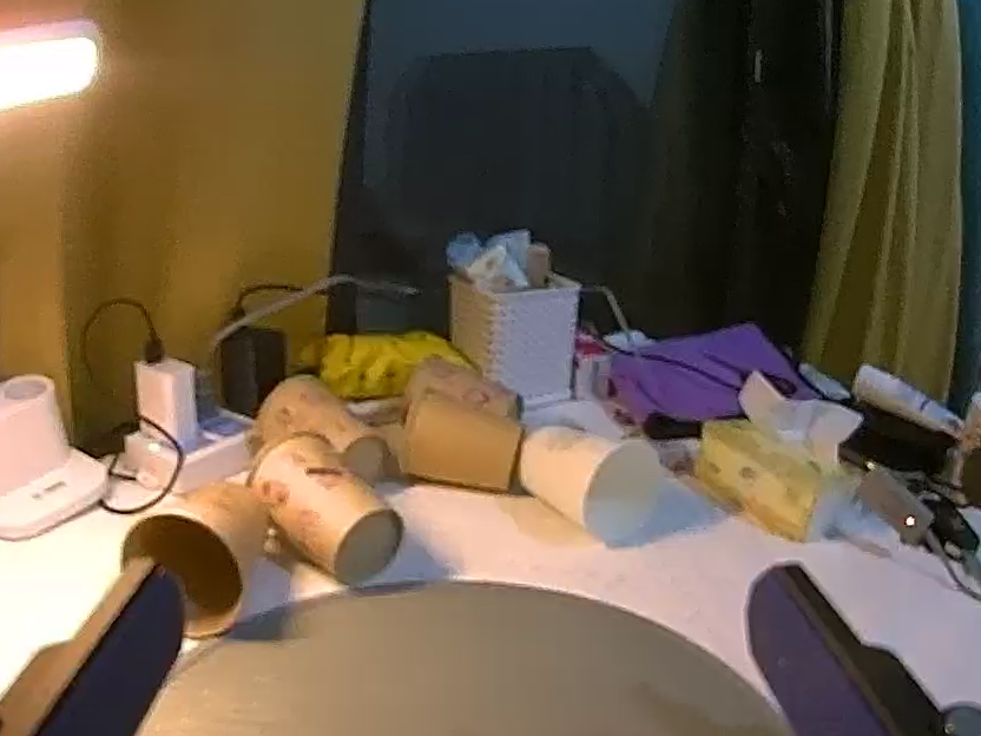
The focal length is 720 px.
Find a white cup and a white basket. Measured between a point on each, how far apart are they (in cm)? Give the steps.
White cup: pixel (598, 481), depth ≈ 45.0 cm
White basket: pixel (520, 337), depth ≈ 66.4 cm
Offset across the image ≈ 10.7 cm
Depth offset = 66.4 − 45.0 = 21.4 cm
Total distance = √(offset across the image² + depth offset²) = √(10.7² + 21.4²) = 23.9 cm
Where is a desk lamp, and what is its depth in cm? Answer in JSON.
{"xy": [15, 459], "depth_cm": 44.0}
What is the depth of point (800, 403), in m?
0.501
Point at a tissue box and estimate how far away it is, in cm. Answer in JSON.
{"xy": [782, 486], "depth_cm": 47.1}
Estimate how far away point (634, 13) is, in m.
1.097
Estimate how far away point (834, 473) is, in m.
0.461
